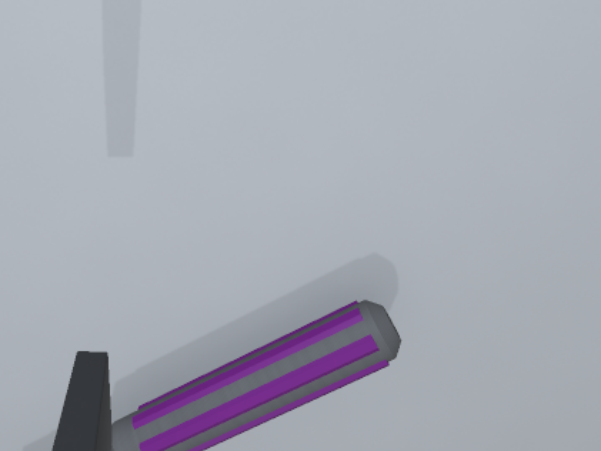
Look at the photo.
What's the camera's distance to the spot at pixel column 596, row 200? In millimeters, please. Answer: 170
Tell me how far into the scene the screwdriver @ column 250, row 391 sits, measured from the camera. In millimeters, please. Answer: 164
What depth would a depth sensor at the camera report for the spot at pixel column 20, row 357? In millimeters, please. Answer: 166
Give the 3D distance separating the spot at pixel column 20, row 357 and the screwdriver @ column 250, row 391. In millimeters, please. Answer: 59
